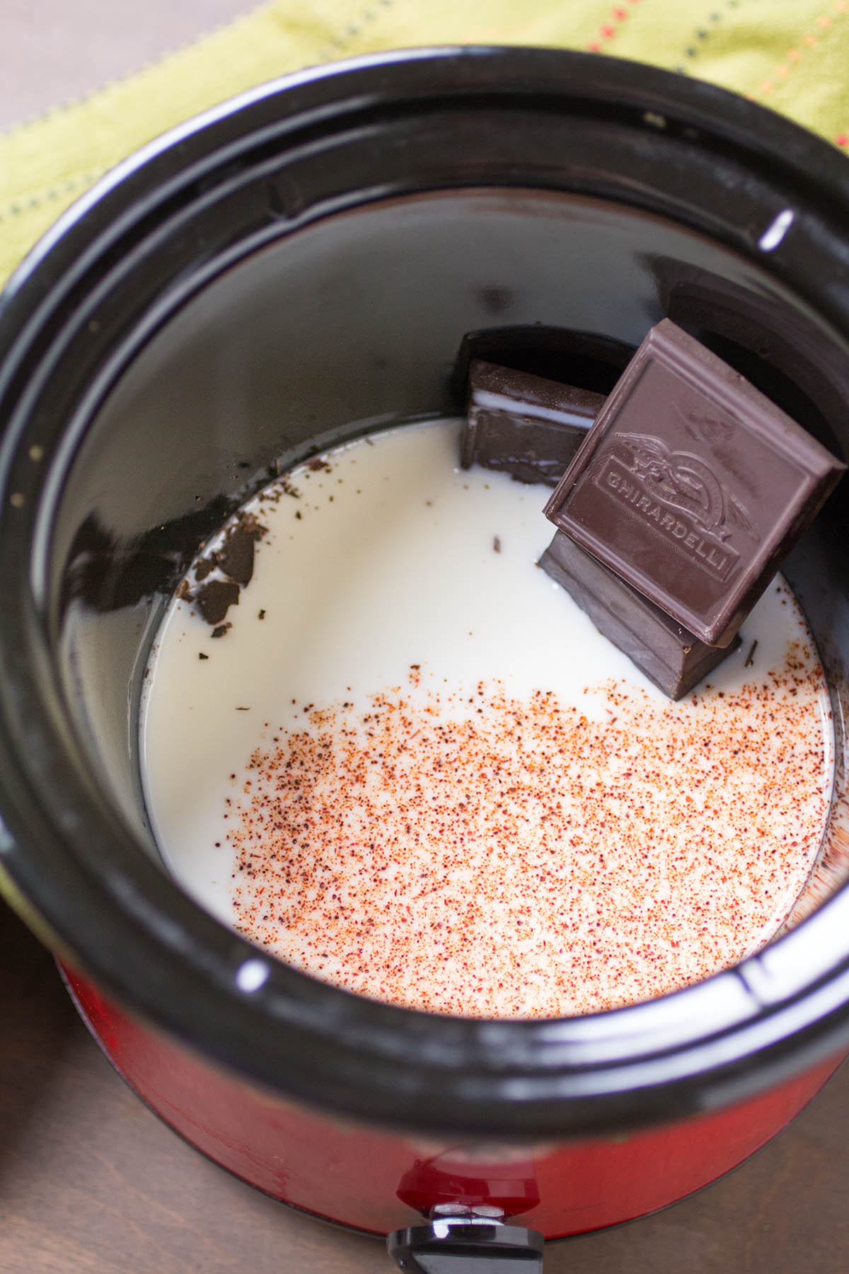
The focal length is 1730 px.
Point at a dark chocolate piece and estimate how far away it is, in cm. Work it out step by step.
Location: (632, 621)
Opposite edges: (547, 549), (700, 679)
Span in pixels = √((700 − 547)² + (679 − 549)²) = 201 px
Real span ≈ 3.8 cm
Depth = focal length × real span ÷ span in pixels = 1730 × 3.8 ÷ 201 = 32.7 cm
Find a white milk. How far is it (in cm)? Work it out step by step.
Location: (426, 641)
Opposite edges: (162, 626), (829, 769)
Span in pixels = √((829 − 162)² + (769 − 626)²) = 682 px
Real span ≈ 13.2 cm
Depth = focal length × real span ÷ span in pixels = 1730 × 13.2 ÷ 682 = 33.5 cm
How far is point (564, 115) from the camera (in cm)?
28.0
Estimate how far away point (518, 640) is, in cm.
33.2
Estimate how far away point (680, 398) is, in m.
0.298
